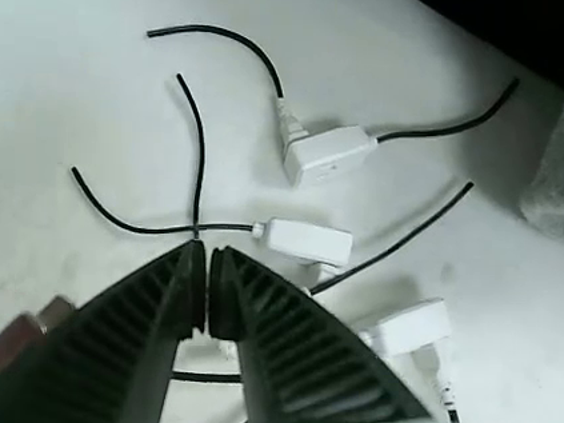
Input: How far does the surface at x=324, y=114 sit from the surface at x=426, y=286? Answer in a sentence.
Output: The actual distance between the surface at x=426, y=286 and the surface at x=324, y=114 is close to 5.1 inches.
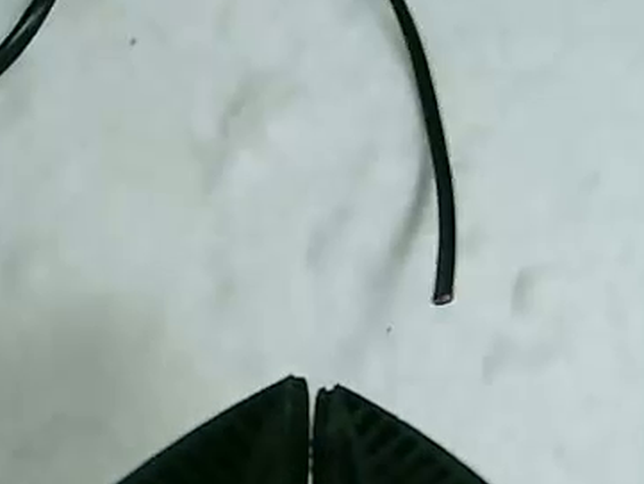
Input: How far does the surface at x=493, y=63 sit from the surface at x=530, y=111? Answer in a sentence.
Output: The actual distance between the surface at x=530, y=111 and the surface at x=493, y=63 is close to 0.7 inches.
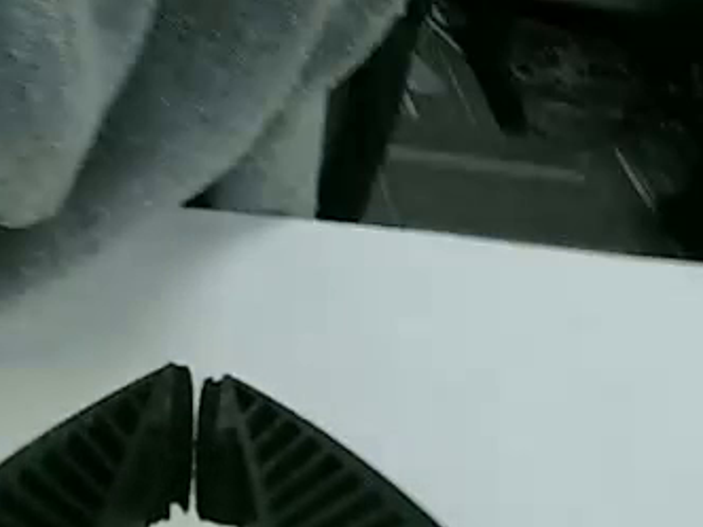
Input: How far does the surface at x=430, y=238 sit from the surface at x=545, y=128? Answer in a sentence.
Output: The actual distance between the surface at x=545, y=128 and the surface at x=430, y=238 is close to 64.8 inches.
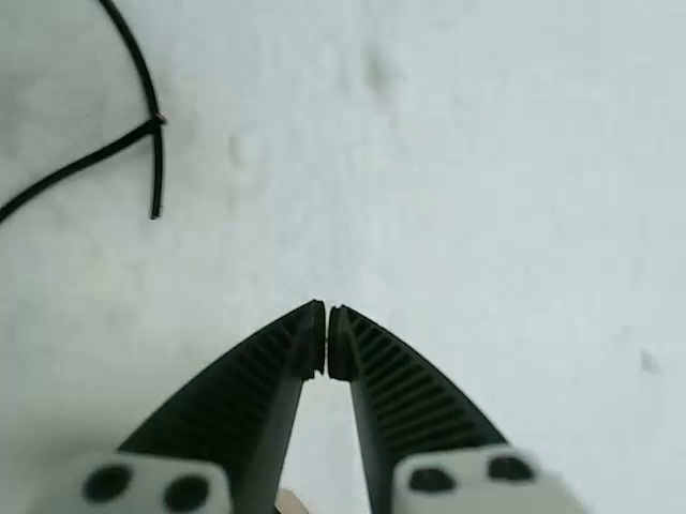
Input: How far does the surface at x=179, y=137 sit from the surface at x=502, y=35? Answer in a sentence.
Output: The actual distance between the surface at x=502, y=35 and the surface at x=179, y=137 is close to 5.7 inches.
